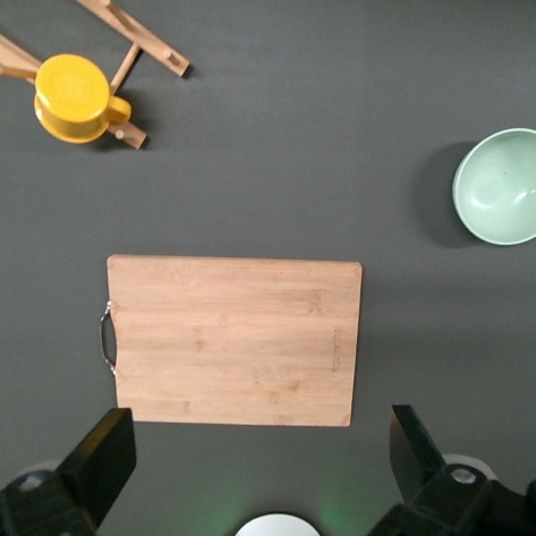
The distance from the gripper fingertips to the wooden cutting board seen at (228, 340) is what?
[a] 21.7cm
[b] 44.1cm
=> [b] 44.1cm
